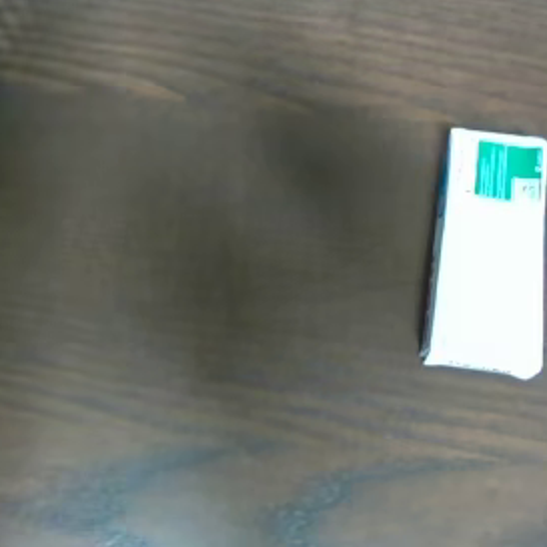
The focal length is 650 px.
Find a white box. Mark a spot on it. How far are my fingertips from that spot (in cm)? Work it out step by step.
Where the fingertips would meet: at (252, 421), depth: about 9.5 cm
White box: at (483, 329), depth: about 30.2 cm
Forward = object depth - fingertip depth = 30.2 - 9.5 = 20.7 cm
Right of the fingertips: about 10.5 cm
Down from the fingertips: about 3.0 cm
Distance = sqrt(forward^2 + right^2 + down^2) = sqrt(20.7^2 + 10.5^2 + 3.0^2) = 23.4 cm
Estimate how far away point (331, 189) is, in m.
0.36
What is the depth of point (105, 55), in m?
0.39
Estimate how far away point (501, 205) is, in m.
0.33
